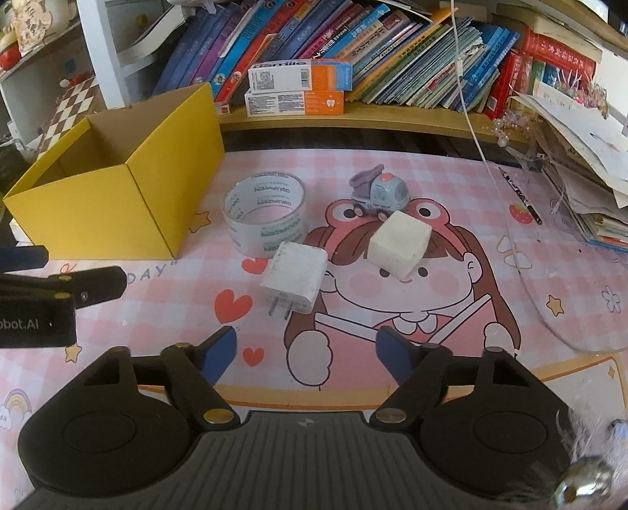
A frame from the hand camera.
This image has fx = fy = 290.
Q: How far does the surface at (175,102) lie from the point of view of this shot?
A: Estimated at 34.3 centimetres.
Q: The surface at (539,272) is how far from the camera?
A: Approximately 24.6 centimetres.
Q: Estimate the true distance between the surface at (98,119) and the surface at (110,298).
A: Just about 40.3 centimetres.
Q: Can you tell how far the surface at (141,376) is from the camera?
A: Its depth is about 7.5 centimetres.
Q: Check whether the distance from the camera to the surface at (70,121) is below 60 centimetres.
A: Yes.
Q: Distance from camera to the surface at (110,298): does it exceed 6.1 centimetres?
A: Yes.
